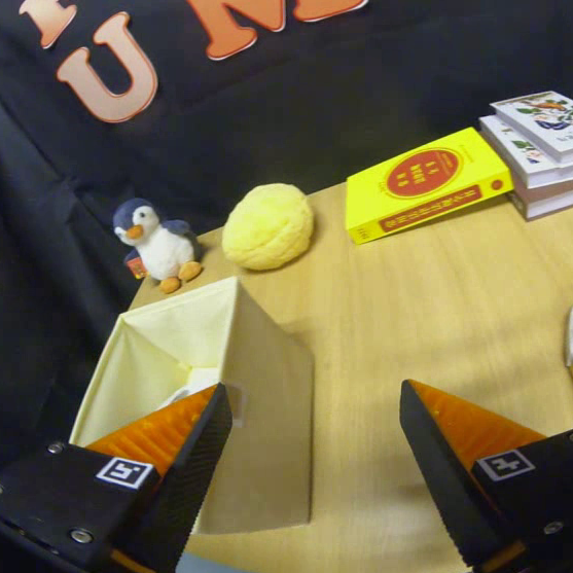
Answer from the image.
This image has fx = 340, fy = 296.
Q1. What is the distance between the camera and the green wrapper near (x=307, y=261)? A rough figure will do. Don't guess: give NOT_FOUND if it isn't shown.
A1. NOT_FOUND

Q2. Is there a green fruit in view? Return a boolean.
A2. false

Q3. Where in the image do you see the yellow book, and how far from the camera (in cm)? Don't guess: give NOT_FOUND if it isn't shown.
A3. (x=428, y=182), 48 centimetres

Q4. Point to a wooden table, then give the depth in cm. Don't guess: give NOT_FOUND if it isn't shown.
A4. (x=464, y=300), 36 centimetres

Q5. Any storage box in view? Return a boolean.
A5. true

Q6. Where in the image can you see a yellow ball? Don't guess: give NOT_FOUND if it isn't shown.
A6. (x=269, y=225)

